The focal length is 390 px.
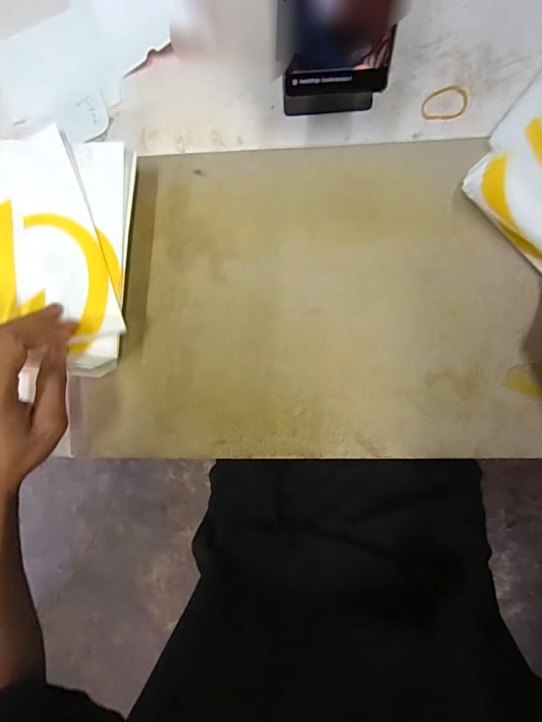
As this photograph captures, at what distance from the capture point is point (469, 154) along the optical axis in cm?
33.9

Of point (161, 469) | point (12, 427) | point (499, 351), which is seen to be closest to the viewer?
point (12, 427)

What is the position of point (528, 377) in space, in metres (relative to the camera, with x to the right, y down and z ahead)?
(0.225, 0.015, 0.339)

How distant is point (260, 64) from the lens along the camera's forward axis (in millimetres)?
344

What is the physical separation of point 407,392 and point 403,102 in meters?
0.258

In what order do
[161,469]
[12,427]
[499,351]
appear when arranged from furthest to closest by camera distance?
[161,469] → [499,351] → [12,427]

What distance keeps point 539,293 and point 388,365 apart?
0.471 feet

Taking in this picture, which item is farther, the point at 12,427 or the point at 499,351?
the point at 499,351

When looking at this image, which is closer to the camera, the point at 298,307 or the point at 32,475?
the point at 298,307

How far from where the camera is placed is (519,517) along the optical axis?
107.1cm

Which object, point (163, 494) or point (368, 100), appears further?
point (163, 494)

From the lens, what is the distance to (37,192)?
1.076ft

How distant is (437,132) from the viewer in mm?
343

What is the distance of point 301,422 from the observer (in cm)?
35.9

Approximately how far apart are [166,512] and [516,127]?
1.138m

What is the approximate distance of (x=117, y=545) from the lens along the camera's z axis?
1.164m

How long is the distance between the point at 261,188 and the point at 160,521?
1.051m

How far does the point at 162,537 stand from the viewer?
1.137 metres

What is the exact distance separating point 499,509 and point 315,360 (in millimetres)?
1033

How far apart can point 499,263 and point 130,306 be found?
1.108 feet

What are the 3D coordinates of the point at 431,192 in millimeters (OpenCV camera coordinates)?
(142, -149, 342)

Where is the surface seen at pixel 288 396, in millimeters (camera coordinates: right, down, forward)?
(16, 33, 360)

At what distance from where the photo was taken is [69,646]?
1.195 meters
